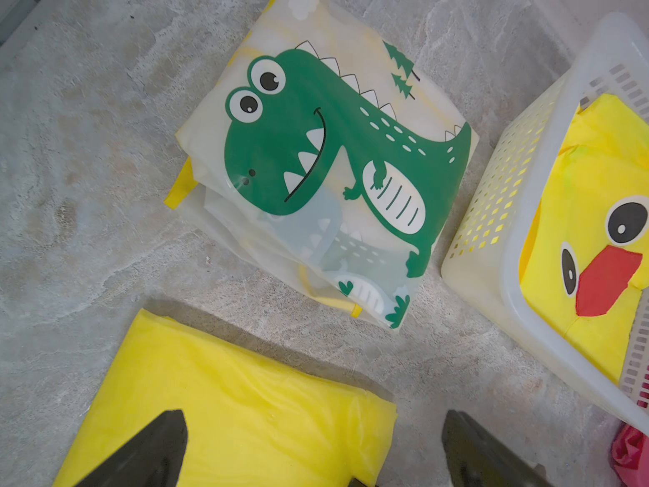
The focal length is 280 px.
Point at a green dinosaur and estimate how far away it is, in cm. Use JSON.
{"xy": [316, 165], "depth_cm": 20.7}
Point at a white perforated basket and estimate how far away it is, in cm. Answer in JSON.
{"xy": [498, 186], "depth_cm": 25.4}
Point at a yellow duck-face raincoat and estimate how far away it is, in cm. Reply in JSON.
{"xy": [602, 259], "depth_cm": 31.5}
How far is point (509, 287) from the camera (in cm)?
19.7
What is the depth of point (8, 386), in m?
0.177
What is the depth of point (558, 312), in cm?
30.6
